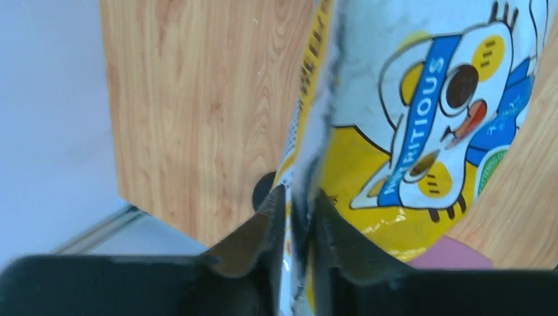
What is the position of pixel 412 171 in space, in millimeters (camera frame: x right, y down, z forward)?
(71, 7, 177)

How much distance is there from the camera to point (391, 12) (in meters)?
0.12

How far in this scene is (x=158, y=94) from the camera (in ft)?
1.84

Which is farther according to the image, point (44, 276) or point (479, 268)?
point (479, 268)

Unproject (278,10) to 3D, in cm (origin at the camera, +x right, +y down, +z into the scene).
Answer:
(-0.1, -17.3, 39.7)

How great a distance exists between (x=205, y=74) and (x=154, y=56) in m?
0.10

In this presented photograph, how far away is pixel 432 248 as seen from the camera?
0.39 metres

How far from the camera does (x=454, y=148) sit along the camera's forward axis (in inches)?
7.34

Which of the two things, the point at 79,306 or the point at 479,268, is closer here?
the point at 79,306

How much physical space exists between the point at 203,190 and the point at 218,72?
216mm

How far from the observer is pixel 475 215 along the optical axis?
1.217 feet

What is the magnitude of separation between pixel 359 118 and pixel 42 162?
0.60m

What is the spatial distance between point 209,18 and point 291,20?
123mm

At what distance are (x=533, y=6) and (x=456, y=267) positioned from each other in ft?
0.99

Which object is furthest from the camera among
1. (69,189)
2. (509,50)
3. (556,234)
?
(69,189)

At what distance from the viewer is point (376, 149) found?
0.15 metres

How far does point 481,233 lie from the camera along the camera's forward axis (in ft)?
1.23

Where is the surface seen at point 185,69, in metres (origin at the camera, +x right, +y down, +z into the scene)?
(-0.137, -0.130, 0.509)

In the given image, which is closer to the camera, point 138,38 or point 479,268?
point 479,268

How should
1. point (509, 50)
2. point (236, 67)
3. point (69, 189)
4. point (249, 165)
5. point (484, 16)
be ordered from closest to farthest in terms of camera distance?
point (484, 16)
point (509, 50)
point (236, 67)
point (249, 165)
point (69, 189)

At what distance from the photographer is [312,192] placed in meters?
0.12

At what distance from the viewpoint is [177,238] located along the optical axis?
0.74 m

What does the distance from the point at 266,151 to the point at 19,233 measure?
0.44 meters
